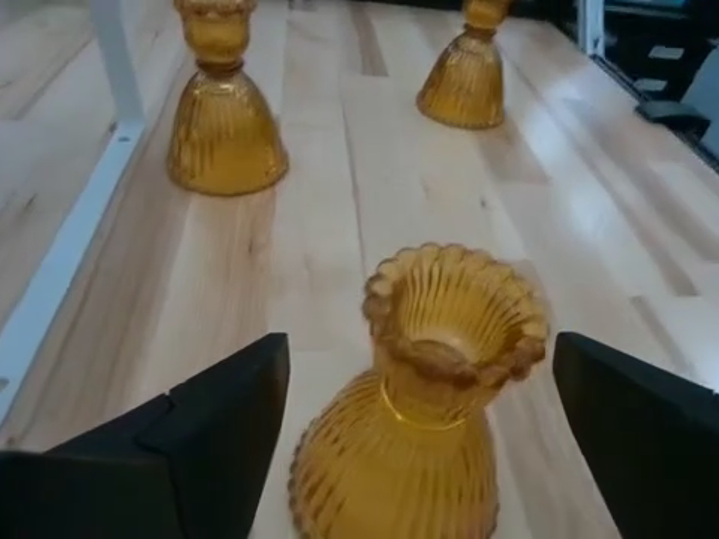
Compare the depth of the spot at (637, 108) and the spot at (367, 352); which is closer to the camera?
spot at (367, 352)

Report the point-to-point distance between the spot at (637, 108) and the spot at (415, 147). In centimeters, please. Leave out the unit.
23.1

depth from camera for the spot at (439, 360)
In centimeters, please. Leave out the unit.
9.9

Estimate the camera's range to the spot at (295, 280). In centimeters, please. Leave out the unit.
23.4

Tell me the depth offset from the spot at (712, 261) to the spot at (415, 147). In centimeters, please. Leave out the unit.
6.3

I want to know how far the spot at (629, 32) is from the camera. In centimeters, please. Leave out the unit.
59.9

